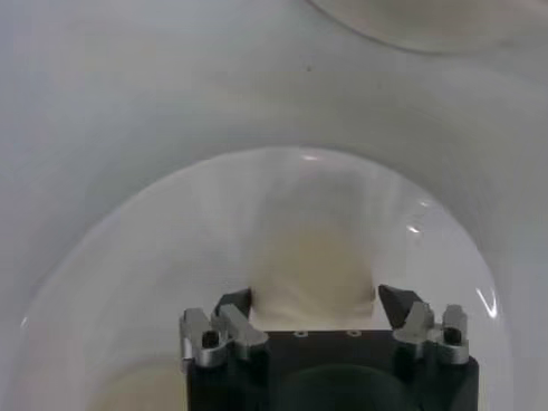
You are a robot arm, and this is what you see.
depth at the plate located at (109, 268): 212 mm.
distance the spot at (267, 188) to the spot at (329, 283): 74 mm.
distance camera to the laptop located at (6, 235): No laptop in view.
